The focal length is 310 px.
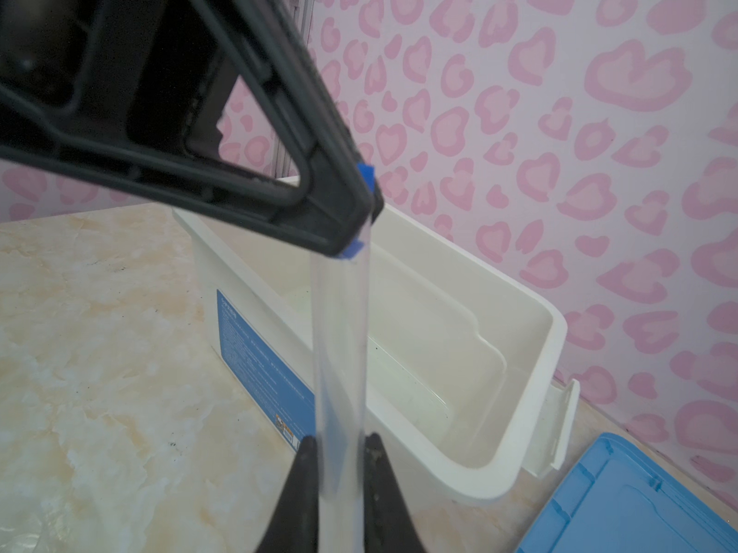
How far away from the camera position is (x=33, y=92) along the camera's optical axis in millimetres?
53

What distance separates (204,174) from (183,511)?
0.29m

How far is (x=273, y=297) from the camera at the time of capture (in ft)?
0.68

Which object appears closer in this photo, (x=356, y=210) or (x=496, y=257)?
(x=356, y=210)

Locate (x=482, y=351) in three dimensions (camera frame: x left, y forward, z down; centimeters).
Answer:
(-12.5, 36.2, 7.9)

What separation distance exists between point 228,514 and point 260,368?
0.371 ft

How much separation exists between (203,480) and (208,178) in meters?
0.30

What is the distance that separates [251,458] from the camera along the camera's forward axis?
0.28m

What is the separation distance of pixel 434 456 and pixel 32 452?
0.33m

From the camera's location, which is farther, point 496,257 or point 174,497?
point 496,257

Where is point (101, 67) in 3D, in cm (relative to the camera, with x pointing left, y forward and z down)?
(5.4, 5.7, -4.0)

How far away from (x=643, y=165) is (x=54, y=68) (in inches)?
21.99

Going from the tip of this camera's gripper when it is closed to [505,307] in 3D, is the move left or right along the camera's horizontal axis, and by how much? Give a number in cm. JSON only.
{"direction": "right", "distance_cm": 15.2}

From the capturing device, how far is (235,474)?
0.887 ft

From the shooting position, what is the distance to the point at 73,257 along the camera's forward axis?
15.39 inches

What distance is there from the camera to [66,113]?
56 millimetres

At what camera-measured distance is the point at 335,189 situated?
0.206 ft

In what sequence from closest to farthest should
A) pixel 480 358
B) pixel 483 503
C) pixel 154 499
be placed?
pixel 483 503 → pixel 154 499 → pixel 480 358

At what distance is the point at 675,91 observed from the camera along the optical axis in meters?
0.40

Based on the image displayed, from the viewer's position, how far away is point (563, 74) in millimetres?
451

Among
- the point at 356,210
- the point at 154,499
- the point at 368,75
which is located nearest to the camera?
the point at 356,210

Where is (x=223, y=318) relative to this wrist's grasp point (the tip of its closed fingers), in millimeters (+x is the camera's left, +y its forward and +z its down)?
(133, 198, -12)

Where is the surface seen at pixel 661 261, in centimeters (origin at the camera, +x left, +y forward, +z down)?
(-37.3, 44.2, -1.8)

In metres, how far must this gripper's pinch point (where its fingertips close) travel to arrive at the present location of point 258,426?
0.26

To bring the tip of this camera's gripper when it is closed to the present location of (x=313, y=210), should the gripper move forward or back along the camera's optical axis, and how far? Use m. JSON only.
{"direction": "back", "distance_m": 0.029}
